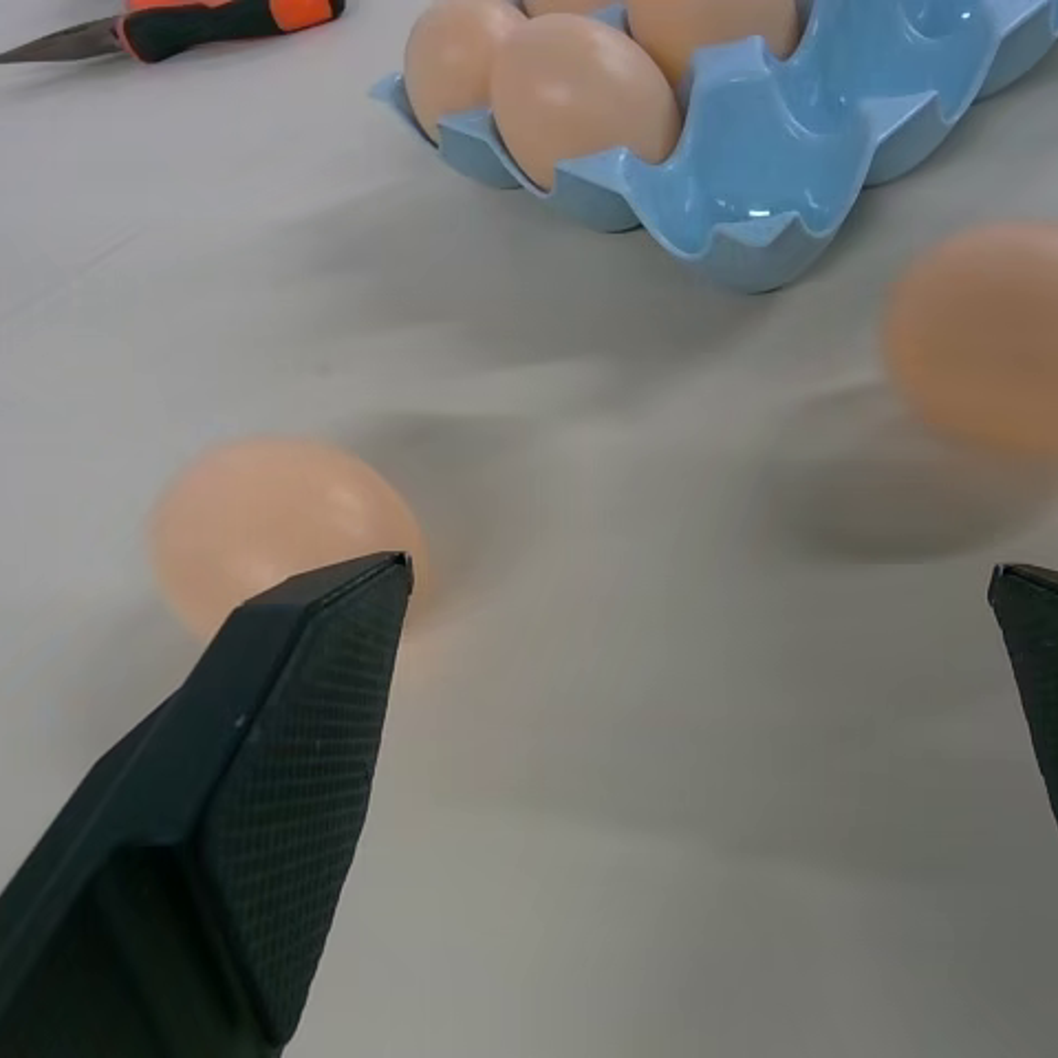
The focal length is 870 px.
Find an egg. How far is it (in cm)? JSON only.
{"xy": [576, 89], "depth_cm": 19.4}
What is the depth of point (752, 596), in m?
0.148
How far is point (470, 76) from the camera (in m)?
0.214
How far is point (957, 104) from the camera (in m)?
0.198
